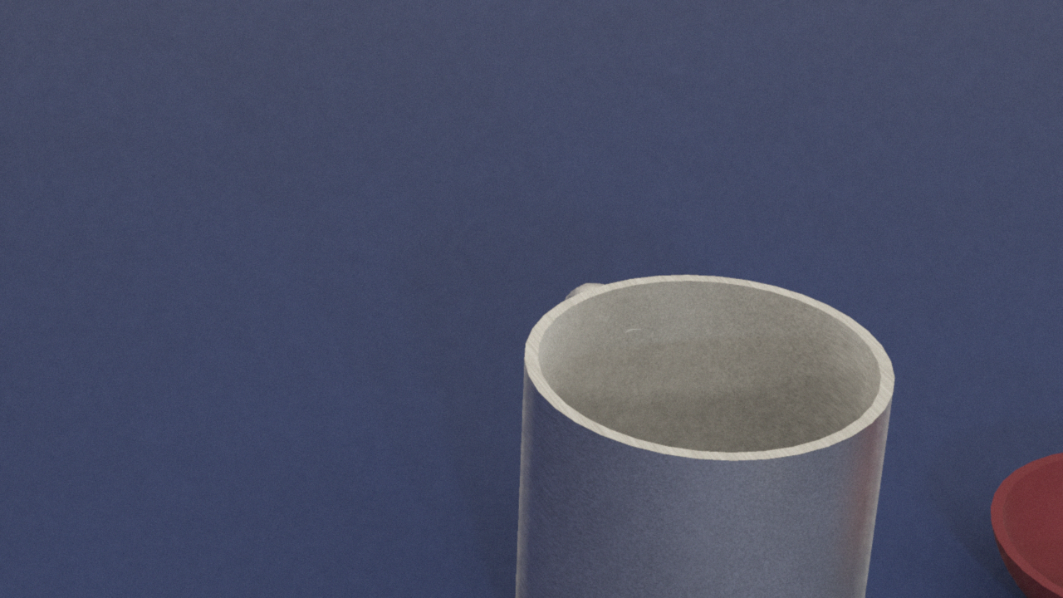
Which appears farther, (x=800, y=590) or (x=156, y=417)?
(x=156, y=417)

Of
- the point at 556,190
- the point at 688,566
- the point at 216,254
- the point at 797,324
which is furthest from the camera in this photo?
the point at 556,190

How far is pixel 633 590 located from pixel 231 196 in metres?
0.322

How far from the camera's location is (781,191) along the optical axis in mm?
741

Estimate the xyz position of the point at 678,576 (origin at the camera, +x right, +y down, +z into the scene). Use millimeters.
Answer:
(31, 60, 438)

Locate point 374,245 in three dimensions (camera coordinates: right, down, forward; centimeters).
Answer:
(-5.3, -1.8, 69.2)

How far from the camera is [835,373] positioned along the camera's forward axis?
1.592ft

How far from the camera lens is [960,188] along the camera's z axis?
74.9cm

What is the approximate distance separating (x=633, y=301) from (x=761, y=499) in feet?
0.262

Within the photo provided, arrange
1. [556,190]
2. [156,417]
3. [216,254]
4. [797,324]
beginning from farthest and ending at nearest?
[556,190], [216,254], [156,417], [797,324]

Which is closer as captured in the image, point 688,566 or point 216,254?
point 688,566

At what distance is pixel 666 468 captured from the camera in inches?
16.79

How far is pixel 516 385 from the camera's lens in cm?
61.3

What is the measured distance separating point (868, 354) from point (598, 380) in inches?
2.68

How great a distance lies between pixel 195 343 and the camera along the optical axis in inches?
24.75

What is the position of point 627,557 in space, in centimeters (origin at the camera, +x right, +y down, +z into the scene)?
(2.1, 5.6, 44.0)

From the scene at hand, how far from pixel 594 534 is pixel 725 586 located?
3.0 cm

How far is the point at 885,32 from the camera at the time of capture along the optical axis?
2.918ft

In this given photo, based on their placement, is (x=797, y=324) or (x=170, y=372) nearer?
(x=797, y=324)

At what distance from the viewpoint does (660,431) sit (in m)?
0.514

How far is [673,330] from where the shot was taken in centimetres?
50.0

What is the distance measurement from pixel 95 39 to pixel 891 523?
44.0 cm

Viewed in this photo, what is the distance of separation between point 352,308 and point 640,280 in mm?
179
